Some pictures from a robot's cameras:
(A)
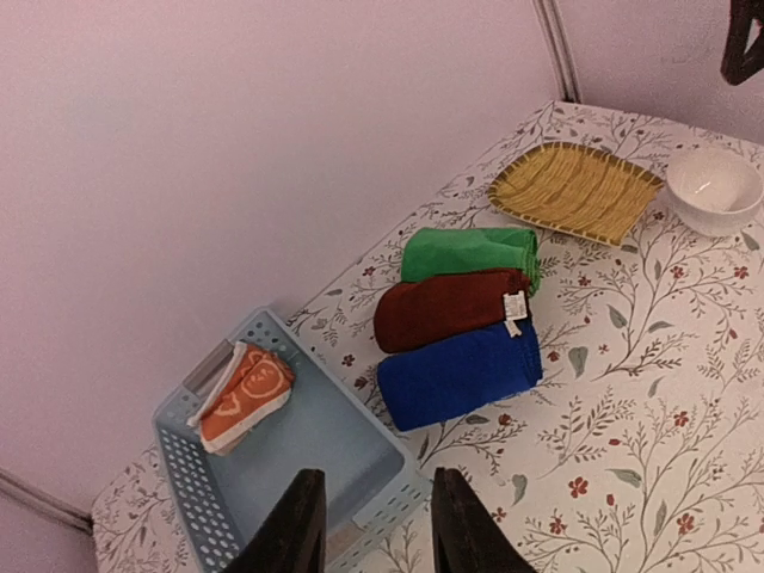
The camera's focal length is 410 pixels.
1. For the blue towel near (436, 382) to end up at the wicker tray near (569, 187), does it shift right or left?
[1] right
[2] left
[1] right
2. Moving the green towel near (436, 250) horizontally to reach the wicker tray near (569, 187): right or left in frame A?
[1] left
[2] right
[2] right
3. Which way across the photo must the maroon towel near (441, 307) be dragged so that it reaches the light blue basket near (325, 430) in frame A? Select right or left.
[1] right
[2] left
[2] left
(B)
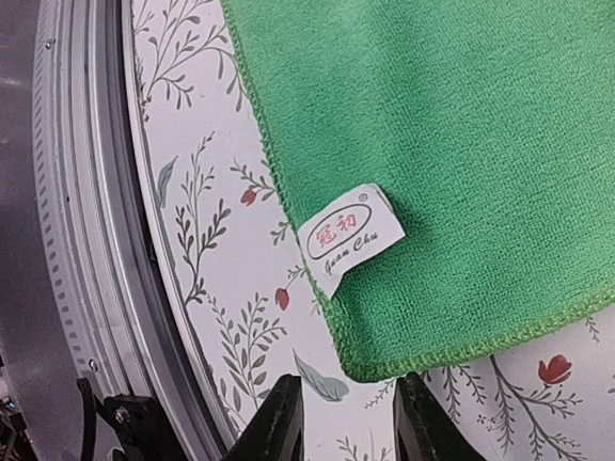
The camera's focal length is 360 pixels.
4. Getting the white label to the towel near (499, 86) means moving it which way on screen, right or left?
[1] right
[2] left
[1] right
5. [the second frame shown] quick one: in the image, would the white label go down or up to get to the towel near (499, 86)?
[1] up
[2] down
[1] up
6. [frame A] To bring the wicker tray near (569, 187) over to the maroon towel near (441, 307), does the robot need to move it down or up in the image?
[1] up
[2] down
[2] down
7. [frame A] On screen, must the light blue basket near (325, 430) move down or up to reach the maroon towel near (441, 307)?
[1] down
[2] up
[2] up
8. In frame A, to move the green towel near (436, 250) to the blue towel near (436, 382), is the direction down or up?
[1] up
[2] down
[2] down
